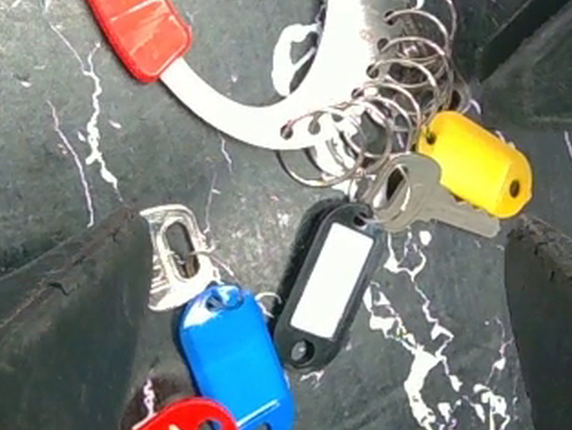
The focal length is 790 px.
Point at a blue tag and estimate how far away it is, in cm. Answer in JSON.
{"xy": [235, 367], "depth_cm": 20.1}
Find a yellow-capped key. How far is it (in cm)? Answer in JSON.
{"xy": [476, 163], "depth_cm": 23.8}
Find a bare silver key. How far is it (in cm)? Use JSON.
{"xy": [172, 248], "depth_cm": 19.7}
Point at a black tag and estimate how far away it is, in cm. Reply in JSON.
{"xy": [326, 285], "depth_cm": 21.4}
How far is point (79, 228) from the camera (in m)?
0.186
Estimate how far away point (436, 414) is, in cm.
23.8
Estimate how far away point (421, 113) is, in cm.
23.4
